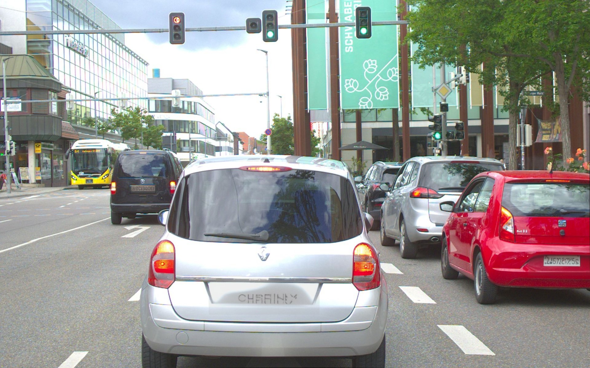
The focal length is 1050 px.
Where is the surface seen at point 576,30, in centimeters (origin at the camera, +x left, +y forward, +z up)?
(-610, 2264, 320)

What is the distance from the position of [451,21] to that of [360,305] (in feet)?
65.8

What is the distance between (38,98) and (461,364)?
67.2m

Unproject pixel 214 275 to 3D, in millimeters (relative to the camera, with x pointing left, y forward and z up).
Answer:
(497, 6699, -602)

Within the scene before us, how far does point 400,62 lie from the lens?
213 feet

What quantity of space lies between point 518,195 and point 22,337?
5.26 meters

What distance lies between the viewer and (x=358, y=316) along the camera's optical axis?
670 cm

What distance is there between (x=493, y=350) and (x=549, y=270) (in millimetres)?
2509

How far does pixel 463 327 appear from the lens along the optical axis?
33.0 feet

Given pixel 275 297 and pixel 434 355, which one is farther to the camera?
pixel 434 355

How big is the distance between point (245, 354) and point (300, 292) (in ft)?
1.72

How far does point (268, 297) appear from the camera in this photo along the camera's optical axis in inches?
263

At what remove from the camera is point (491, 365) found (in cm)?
806

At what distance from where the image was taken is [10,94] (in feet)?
237

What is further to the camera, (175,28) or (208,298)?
(175,28)

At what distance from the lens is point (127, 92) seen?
6511cm

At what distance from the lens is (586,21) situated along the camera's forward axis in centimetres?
2064

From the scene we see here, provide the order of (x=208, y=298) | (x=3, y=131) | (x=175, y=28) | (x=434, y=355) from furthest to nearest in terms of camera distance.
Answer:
(x=3, y=131), (x=175, y=28), (x=434, y=355), (x=208, y=298)

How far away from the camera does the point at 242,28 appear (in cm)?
3478

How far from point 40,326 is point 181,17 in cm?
2559

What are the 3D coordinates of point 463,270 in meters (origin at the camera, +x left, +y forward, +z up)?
(-2.13, 13.18, -1.12)

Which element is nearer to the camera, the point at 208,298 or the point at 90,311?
the point at 208,298

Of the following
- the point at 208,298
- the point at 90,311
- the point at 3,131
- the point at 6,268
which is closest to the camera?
the point at 208,298
